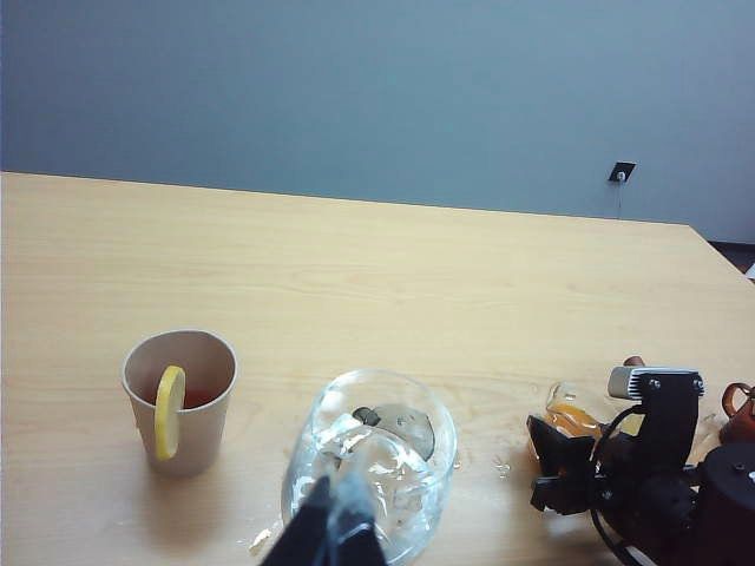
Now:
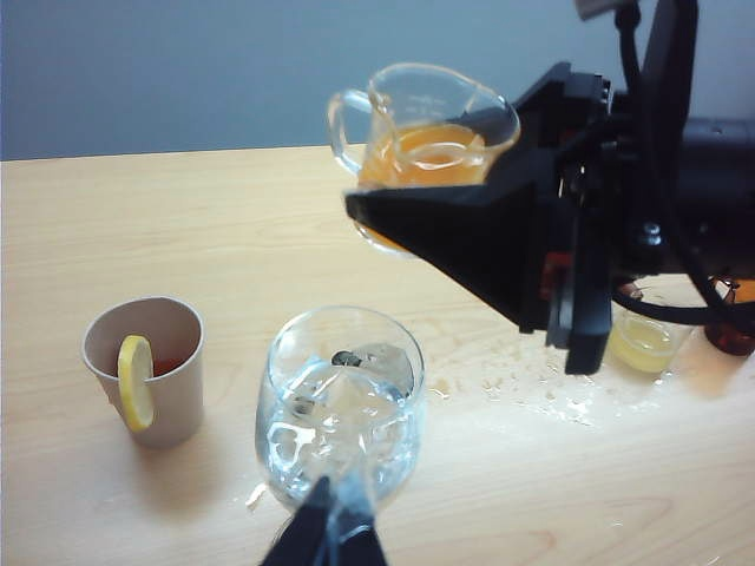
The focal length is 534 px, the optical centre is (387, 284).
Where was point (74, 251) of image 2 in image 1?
[119, 272]
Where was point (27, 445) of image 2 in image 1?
[48, 456]
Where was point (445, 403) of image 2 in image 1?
[456, 473]
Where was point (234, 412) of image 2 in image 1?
[249, 451]
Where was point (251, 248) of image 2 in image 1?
[285, 291]
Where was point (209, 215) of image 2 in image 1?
[249, 253]
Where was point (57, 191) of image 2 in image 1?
[111, 212]
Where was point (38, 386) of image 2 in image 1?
[66, 398]
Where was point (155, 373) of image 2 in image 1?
[185, 404]
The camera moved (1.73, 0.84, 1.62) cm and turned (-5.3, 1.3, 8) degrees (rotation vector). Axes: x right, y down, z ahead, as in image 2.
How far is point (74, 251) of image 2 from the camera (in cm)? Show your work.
Same point in image 1: (119, 272)
Lens distortion: small
Without the rotation = (119, 272) rotated by (5.3, -1.3, -8) degrees = (100, 261)
Shift in x = 100 − 74 = 26 px
Pixels from centre = 100 − 387 = -287 px
Depth = (focal length × move right − pixels from centre × move ahead) / shift = (534 × 1.73 − (-287) × 1.62) / 26 = (923.82 − (-464.94)) / 26 = 1388.76 / 26 = 53.4 cm
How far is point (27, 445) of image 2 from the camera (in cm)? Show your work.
Same point in image 1: (48, 456)
Lens distortion: small
Without the rotation = (48, 456) rotated by (5.3, -1.3, -8) degrees = (65, 450)
Shift in x = 65 − 27 = 38 px
Pixels from centre = 65 − 387 = -322 px
Depth = (focal length × move right − pixels from centre × move ahead) / shift = (534 × 1.73 − (-322) × 1.62) / 38 = (923.82 − (-521.64)) / 38 = 1445.46 / 38 = 38.0 cm
